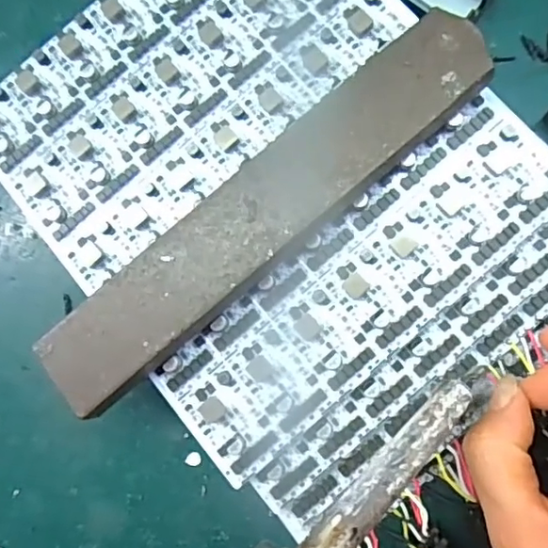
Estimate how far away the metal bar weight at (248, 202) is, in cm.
21.6
